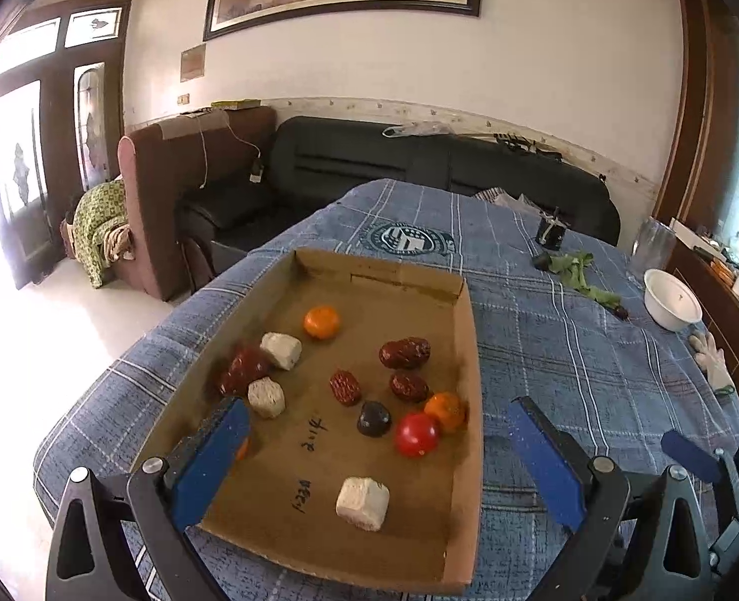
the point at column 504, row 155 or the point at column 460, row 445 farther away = The point at column 504, row 155.
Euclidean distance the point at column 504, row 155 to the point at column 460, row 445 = 1.4 metres.
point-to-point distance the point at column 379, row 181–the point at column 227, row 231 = 0.9 metres.
